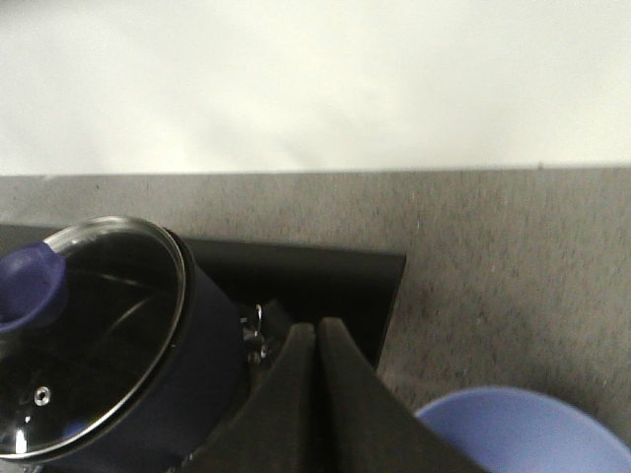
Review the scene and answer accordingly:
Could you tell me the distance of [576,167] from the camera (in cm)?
42.6

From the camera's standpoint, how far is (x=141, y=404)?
0.905 feet

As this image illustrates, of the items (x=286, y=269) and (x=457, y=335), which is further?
(x=286, y=269)

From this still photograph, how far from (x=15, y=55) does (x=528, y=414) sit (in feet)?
2.033

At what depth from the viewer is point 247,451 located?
0.065m

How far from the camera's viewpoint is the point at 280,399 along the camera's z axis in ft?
0.260

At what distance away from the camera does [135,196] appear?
665 mm

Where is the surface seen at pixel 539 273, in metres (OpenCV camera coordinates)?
(0.173, 0.037, 0.382)

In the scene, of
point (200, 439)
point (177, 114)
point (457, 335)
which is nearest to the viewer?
point (200, 439)

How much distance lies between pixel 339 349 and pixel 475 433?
9.35 inches

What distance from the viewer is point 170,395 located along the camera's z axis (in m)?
0.292

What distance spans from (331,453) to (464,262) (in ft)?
1.156

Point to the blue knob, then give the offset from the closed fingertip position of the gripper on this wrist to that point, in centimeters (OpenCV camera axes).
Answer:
(30, 286), offset (-17.6, 0.5, 17.8)

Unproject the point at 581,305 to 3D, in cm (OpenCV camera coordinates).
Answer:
(19.1, 5.8, 35.5)

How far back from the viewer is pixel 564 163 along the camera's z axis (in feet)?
1.450

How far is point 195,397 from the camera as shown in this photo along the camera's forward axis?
311 millimetres

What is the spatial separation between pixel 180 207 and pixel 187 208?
0.012m

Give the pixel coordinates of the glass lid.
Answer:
[89, 336]
